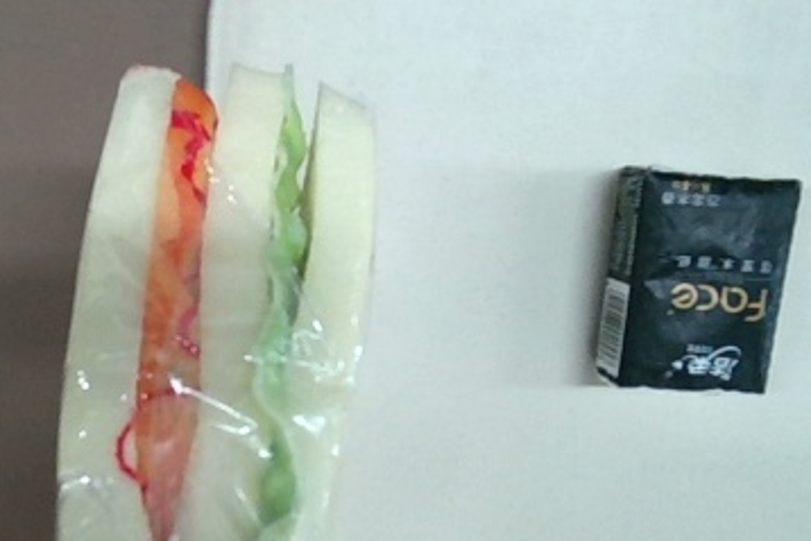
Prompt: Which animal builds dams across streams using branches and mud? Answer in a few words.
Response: The beaver

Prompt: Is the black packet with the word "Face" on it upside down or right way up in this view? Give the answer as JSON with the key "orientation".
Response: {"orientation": "upside down"}

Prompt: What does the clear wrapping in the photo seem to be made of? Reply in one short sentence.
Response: It seems to be made of thin, see-through plastic.

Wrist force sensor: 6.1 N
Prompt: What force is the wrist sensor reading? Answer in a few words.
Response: 6.1 N

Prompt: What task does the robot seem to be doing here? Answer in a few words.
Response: Possibly picking up or sorting items

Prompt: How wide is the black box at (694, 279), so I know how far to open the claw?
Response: I'd estimate 0.056 meters.

